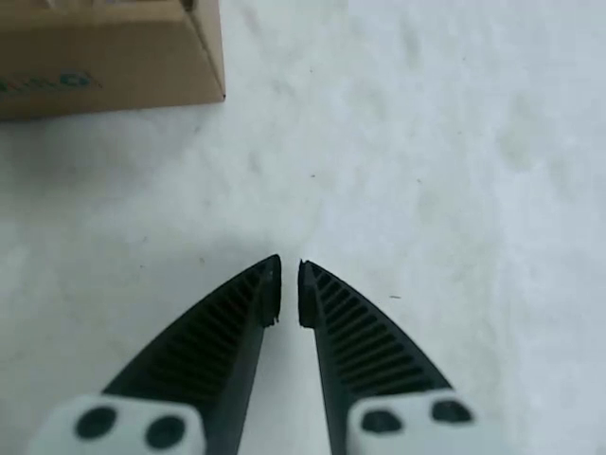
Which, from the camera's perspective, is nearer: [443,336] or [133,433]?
[133,433]

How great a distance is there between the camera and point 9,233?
162mm

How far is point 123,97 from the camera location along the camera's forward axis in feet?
0.511

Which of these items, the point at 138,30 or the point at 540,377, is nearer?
the point at 138,30

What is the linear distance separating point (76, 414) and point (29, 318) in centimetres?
10.6

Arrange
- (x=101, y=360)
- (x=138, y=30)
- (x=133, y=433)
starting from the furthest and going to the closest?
(x=101, y=360)
(x=138, y=30)
(x=133, y=433)

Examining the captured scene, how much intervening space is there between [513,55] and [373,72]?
58 millimetres

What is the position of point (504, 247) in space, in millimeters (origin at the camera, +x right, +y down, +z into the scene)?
(73, 8, 164)

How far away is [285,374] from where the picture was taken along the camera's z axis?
0.156 meters

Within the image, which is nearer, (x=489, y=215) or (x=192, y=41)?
(x=192, y=41)

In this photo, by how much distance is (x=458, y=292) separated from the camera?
16.2 cm

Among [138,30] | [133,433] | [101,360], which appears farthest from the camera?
[101,360]

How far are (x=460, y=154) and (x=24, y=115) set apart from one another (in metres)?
0.169

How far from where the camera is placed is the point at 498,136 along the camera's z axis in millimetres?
171

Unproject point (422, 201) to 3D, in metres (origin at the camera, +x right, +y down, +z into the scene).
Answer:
(0.043, -0.010, 0.167)

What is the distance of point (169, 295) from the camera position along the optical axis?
0.160 m

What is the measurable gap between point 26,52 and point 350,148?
0.108 meters

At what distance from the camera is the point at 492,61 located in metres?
0.174

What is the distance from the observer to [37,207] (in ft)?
0.538

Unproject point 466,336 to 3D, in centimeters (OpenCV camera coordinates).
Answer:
(5.7, 4.0, 15.9)

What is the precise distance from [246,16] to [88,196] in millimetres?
96

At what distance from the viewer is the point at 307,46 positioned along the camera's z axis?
6.86 inches

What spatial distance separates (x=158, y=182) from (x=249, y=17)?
77 mm
